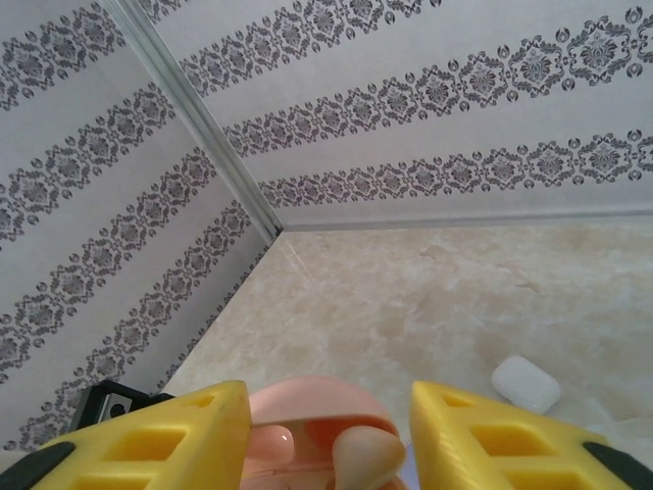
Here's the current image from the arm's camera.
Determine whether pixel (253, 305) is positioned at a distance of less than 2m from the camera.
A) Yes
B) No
A
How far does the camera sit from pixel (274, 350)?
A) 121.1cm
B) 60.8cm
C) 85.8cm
B
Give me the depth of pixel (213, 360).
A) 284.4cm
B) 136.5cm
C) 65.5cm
C
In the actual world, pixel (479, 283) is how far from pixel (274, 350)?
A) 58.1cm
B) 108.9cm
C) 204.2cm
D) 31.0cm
D
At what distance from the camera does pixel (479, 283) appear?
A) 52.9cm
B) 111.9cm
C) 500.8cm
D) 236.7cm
A
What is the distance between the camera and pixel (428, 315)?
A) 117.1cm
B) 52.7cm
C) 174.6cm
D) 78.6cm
B
